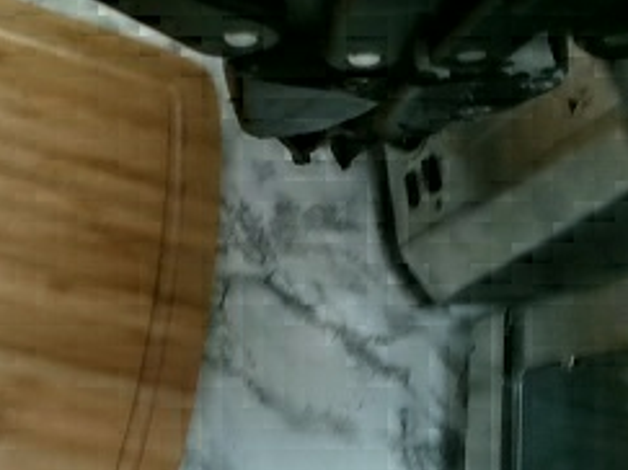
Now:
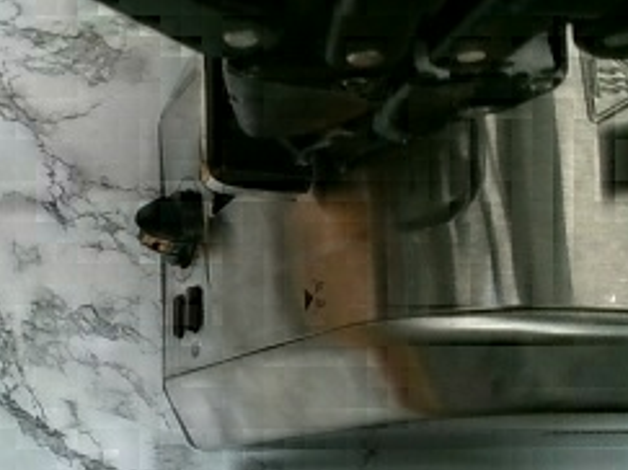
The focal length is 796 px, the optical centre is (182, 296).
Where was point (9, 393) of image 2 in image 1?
[268, 277]
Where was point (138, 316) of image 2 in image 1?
[355, 213]
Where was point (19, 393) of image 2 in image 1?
[276, 277]
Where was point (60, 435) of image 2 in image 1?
[312, 308]
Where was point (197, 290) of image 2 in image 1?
[431, 160]
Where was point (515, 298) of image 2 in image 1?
out of view
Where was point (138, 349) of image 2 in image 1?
[359, 238]
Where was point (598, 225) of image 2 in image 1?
out of view
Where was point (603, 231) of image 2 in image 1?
out of view
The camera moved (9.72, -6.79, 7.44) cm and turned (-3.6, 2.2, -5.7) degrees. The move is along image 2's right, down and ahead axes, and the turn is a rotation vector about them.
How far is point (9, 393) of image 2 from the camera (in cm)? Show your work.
Same point in image 1: (268, 277)
Lens distortion: small
Without the rotation = (268, 277) rotated by (3.6, -2.2, 5.7) degrees = (241, 234)
Disparity in x = 241 - 9 = 232 px
Pixels from centre = 241 - 182 = 59 px
Depth = (focal length * move right - pixels from centre * move ahead) / disparity = (796 * 9.72 - 59 * 7.44) / 232 = (7737.12 - 438.96) / 232 = 7298.16 / 232 = 31.5 cm
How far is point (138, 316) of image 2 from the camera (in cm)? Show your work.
Same point in image 1: (355, 213)
Lens distortion: small
Without the rotation = (355, 213) rotated by (3.6, -2.2, 5.7) degrees = (334, 179)
Disparity in x = 334 - 138 = 196 px
Pixels from centre = 334 - 182 = 152 px
Depth = (focal length * move right - pixels from centre * move ahead) / disparity = (796 * 9.72 - 152 * 7.44) / 196 = (7737.12 - 1130.88) / 196 = 6606.24 / 196 = 33.7 cm
